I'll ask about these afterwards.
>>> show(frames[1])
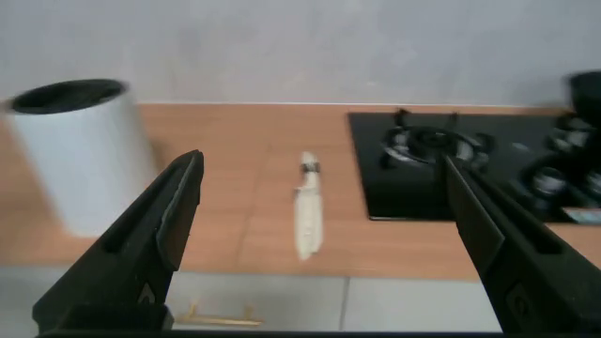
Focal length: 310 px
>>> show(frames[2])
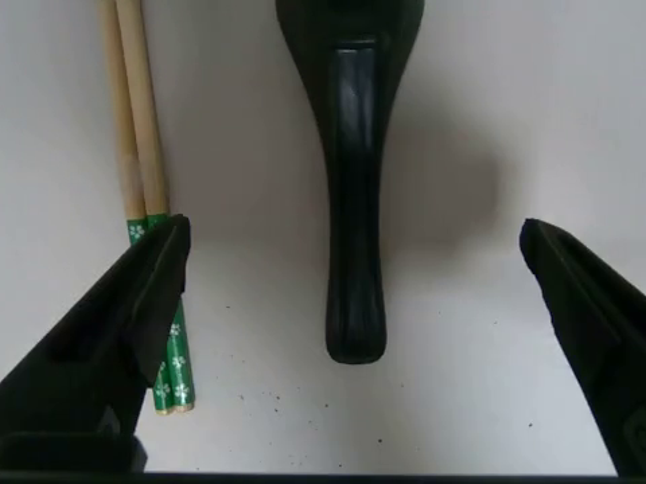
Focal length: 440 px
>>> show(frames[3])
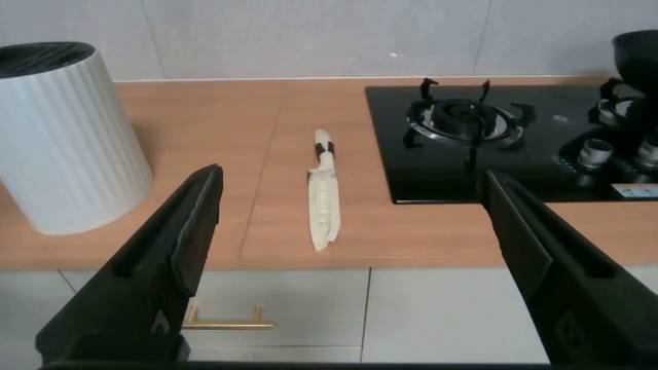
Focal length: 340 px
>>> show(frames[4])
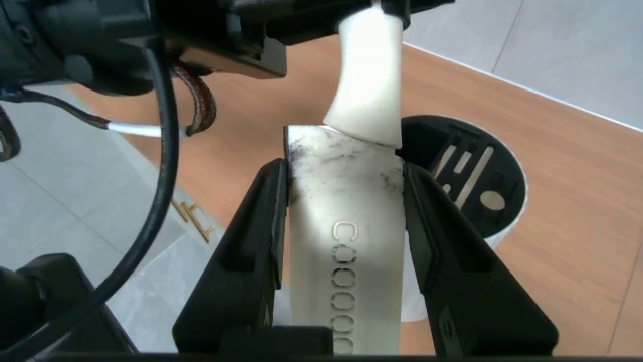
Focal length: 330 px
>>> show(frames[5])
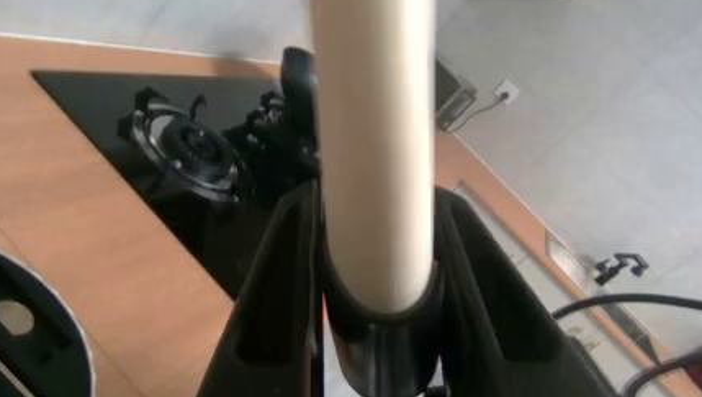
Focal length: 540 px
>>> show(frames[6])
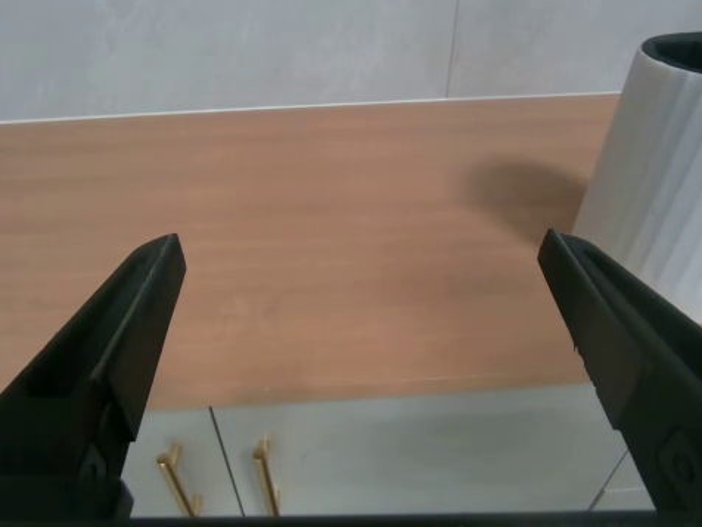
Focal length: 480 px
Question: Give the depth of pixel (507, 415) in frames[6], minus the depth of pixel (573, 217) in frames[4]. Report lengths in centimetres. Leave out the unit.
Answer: -8.5

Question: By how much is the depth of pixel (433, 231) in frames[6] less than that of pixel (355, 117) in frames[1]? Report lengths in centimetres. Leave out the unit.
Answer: 30.0

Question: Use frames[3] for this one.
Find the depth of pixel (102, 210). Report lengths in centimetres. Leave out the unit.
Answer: 42.9

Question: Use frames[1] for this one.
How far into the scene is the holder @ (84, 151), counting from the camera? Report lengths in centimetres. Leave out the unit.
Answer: 39.3

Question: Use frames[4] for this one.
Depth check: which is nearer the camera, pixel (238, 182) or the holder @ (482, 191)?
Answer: holder @ (482, 191)

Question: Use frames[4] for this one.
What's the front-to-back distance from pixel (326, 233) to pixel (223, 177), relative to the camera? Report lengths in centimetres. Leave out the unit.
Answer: 44.4

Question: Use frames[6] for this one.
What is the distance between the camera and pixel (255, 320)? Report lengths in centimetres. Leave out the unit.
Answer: 41.2

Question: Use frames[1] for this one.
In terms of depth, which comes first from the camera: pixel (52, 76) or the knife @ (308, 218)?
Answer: knife @ (308, 218)

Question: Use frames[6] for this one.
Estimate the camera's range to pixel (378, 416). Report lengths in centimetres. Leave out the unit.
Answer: 39.4

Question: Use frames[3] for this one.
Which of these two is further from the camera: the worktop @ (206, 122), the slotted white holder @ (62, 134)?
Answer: worktop

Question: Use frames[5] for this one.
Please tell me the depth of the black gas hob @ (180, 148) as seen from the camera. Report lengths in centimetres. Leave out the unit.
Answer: 68.0

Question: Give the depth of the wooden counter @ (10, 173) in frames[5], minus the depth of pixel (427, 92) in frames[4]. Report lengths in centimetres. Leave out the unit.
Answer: -18.3

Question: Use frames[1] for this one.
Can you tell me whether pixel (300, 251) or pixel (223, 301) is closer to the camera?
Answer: pixel (300, 251)

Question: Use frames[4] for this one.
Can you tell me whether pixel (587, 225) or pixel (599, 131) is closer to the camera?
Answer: pixel (587, 225)

